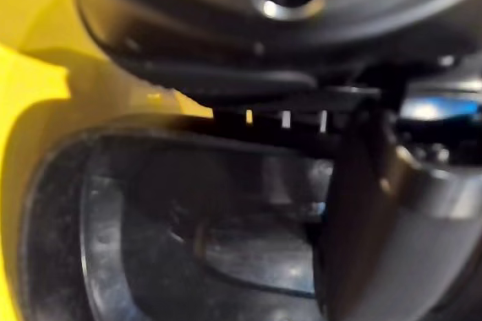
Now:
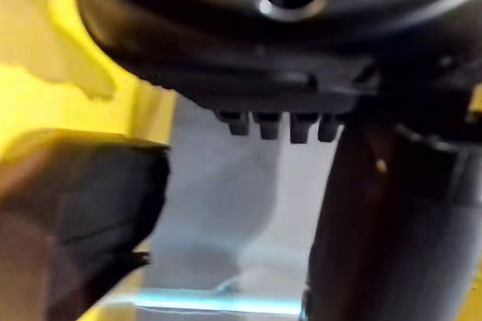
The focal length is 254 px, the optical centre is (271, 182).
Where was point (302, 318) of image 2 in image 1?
moved
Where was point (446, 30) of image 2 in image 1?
on the gripper
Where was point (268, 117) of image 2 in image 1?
on the gripper
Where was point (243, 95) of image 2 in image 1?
on the gripper
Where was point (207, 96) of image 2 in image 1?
on the gripper
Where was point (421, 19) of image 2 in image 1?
on the gripper
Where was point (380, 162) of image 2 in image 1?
on the gripper
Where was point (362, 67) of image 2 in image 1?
on the gripper
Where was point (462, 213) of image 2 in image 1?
on the gripper
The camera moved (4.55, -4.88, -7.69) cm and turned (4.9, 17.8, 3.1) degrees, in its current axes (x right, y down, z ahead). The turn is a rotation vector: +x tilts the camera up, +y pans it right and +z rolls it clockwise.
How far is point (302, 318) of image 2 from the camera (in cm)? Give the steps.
Same point in image 1: it moved, so can't triangulate
Estimated depth ~ 8.2 cm
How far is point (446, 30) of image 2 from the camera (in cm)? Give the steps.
Same point in image 1: it moves with the camera, so can't triangulate
Estimated depth ~ 4.5 cm
